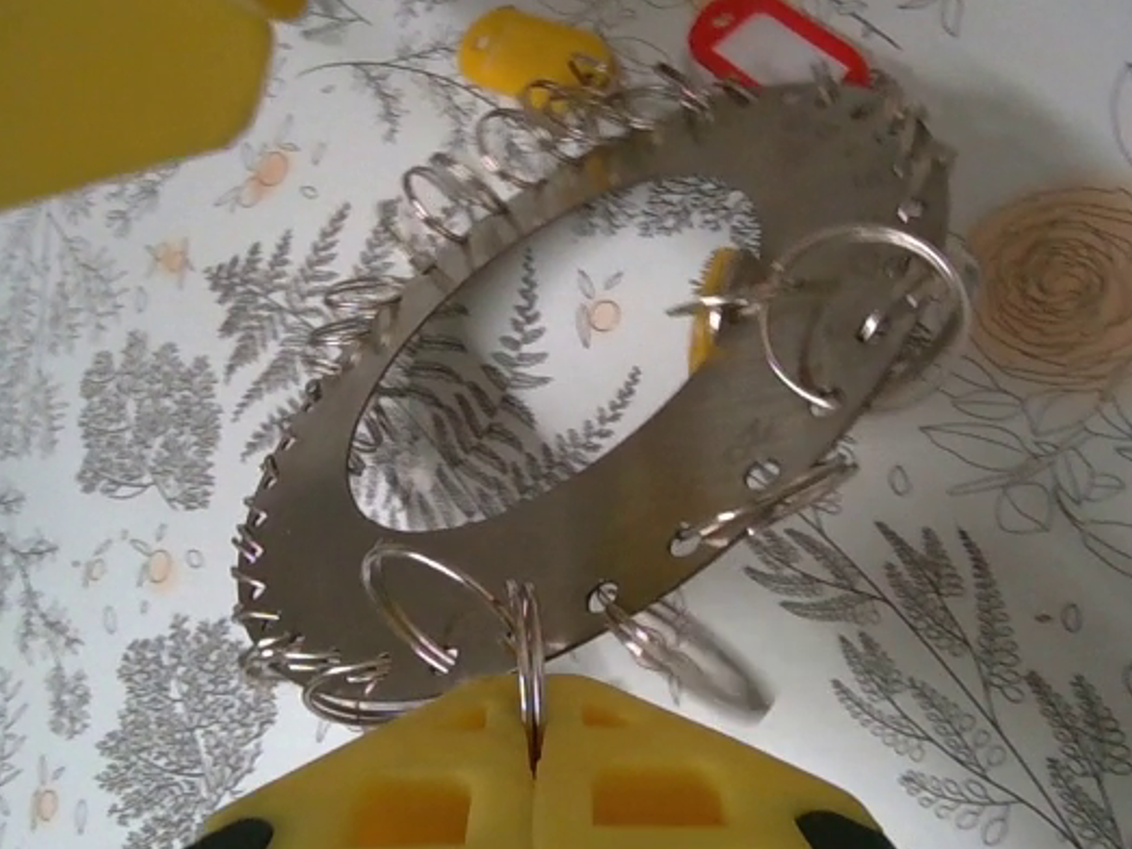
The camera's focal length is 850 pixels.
Question: Suppose the yellow tag located at (511, 50) and the red-tagged key located at (754, 40) trade spots. Would the yellow tag located at (511, 50) then be the one farther left in the image?
Answer: no

Question: Wiping the photo from its right edge toward its left edge, which gets reached sooner, the yellow tag located at (511, 50) or the red-tagged key located at (754, 40)?
Answer: the red-tagged key

